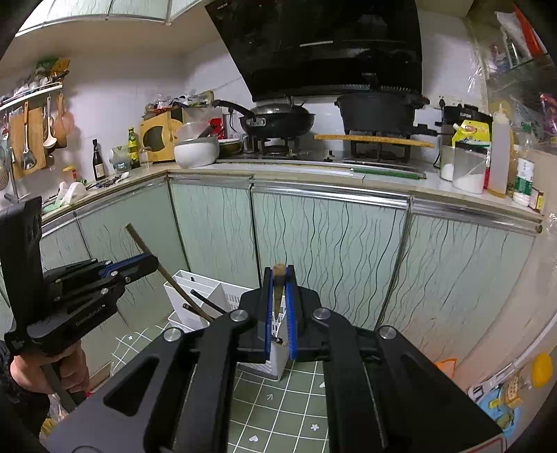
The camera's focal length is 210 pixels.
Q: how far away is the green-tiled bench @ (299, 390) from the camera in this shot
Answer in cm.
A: Approximately 32 centimeters.
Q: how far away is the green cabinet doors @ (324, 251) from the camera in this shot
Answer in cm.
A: Approximately 60 centimeters.
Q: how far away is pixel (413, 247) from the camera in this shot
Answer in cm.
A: Approximately 44 centimeters.
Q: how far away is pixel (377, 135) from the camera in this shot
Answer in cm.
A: Approximately 60 centimeters.
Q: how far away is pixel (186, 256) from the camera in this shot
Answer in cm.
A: Approximately 100 centimeters.
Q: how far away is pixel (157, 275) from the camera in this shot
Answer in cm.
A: Approximately 87 centimeters.
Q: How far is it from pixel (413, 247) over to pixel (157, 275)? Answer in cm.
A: It comes to 100 centimeters.
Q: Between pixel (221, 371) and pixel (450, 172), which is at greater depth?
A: Probably pixel (450, 172).
